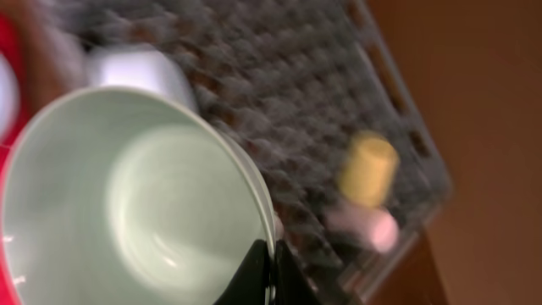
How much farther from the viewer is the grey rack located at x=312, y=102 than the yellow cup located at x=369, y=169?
about 3.9 inches
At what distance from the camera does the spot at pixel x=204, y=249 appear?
about 5.4 inches
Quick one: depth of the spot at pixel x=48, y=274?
about 4.6 inches
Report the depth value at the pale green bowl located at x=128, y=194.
about 5.5 inches
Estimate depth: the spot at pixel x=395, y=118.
about 21.7 inches
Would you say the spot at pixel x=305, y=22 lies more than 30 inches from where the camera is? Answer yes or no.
no
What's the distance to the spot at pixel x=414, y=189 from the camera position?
about 20.1 inches
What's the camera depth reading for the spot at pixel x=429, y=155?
about 21.0 inches
